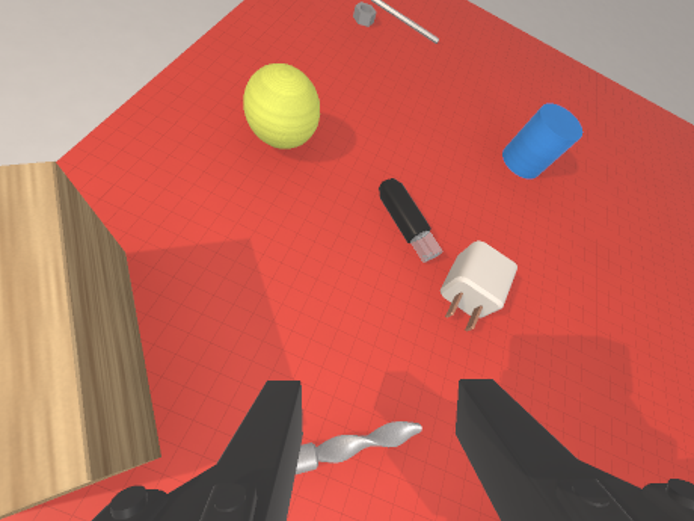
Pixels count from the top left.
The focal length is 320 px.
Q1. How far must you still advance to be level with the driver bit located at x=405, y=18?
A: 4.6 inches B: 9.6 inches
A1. B: 9.6 inches

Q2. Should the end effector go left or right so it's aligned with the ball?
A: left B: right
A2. A: left

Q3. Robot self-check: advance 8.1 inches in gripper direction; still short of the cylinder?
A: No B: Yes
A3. A: No

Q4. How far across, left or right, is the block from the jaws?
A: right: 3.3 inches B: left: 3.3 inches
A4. B: left: 3.3 inches

